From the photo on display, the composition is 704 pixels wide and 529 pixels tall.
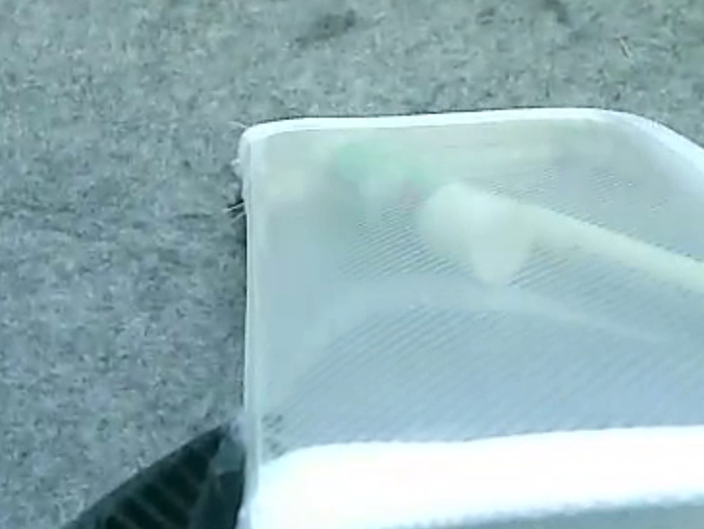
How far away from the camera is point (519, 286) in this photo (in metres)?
0.242

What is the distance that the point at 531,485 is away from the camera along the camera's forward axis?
0.111 m

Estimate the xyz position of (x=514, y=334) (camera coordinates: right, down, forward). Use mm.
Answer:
(41, 18, 229)

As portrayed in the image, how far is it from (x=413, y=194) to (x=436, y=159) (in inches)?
0.49

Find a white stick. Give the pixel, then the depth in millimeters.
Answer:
(631, 255), 252 millimeters

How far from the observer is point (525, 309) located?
0.236m

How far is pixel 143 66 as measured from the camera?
0.275 meters

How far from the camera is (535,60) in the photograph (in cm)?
27.6

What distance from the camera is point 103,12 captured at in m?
0.277

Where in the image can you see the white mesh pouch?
(525, 323)

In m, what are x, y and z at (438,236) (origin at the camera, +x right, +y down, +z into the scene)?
(0.024, -0.008, 0.250)

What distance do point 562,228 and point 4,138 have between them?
6.76 inches

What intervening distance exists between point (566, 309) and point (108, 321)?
133 mm

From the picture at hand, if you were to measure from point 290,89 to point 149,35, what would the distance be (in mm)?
48

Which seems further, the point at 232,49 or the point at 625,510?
the point at 232,49

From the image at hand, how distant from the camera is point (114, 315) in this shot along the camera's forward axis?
263 millimetres

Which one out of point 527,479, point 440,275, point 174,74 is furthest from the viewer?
point 174,74

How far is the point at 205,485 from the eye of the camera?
0.120m

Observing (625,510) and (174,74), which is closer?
(625,510)
